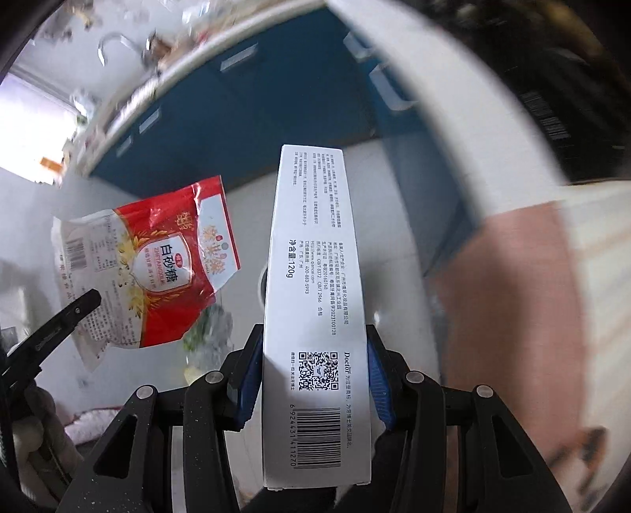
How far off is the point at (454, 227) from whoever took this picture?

Approx. 27.0 centimeters

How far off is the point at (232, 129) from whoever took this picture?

Approx. 80.3 centimeters

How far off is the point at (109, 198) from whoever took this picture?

Approx. 86.1 centimeters

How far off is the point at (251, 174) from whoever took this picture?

Approx. 113.3 centimeters

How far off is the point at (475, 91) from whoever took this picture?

Approx. 15.0 centimeters

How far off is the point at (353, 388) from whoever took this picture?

Approx. 9.1 centimeters

